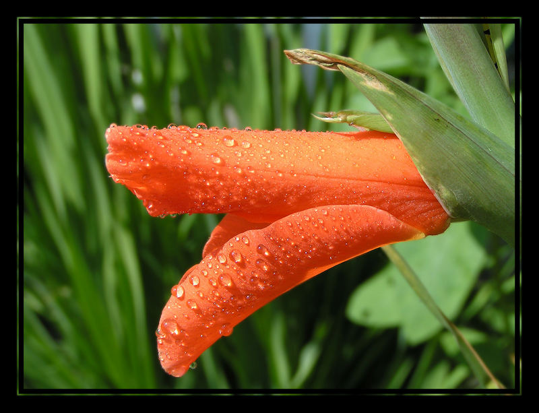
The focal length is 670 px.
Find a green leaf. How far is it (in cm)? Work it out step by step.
Pixel: (438, 144)
Opposite edges: (296, 49), (513, 211)
Apparent size = √((513 - 296)² + (211 - 49)²) = 271 px
Actual size ≈ 5.4 cm
Distance = focal length × actual size / apparent size = 670 × 5.4 / 271 = 13.4 cm
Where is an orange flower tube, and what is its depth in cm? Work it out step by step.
Pixel: (267, 214)
Opposite edges: (151, 214), (424, 184)
Apparent size = √((424 - 151)² + (214 - 184)²) = 275 px
Actual size ≈ 5.6 cm
Distance = focal length × actual size / apparent size = 670 × 5.6 / 275 = 13.6 cm
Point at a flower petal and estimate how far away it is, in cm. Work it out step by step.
Pixel: (270, 172)
Opposite edges: (108, 161), (432, 193)
Apparent size = √((432 - 108)² + (193 - 161)²) = 326 px
Actual size ≈ 6.7 cm
Distance = focal length × actual size / apparent size = 670 × 6.7 / 326 = 13.8 cm
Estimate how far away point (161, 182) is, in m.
0.137
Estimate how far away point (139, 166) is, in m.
0.136
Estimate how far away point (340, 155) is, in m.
0.141
